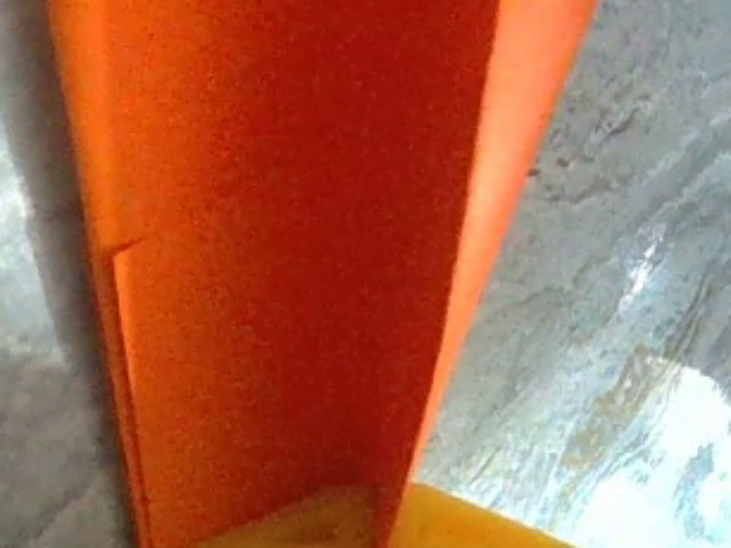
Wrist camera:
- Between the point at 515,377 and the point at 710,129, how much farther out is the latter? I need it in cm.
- 3.1 cm.
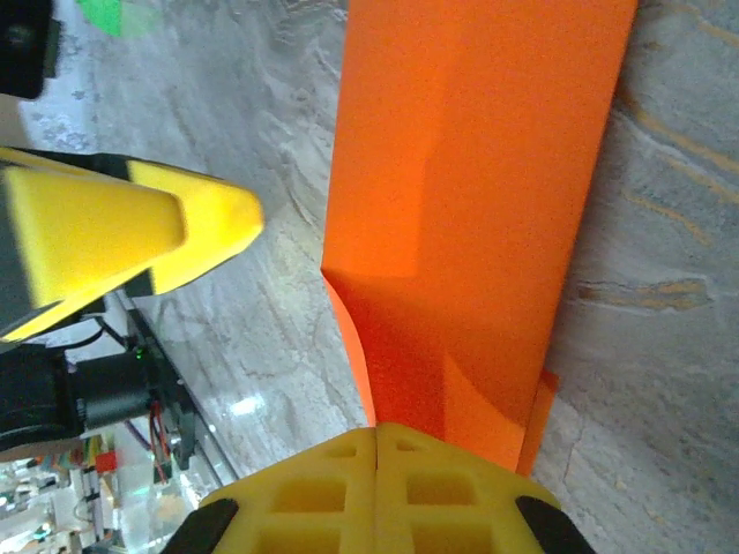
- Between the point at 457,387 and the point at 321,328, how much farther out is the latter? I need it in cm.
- 6.2 cm.
